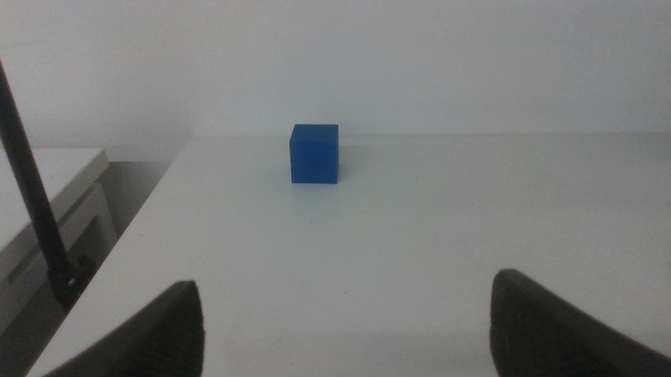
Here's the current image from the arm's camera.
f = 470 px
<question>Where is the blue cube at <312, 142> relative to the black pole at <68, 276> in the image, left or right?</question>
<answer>right</answer>
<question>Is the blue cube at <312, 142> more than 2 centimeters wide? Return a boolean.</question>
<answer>true</answer>
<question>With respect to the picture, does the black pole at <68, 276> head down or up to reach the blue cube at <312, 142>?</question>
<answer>up</answer>
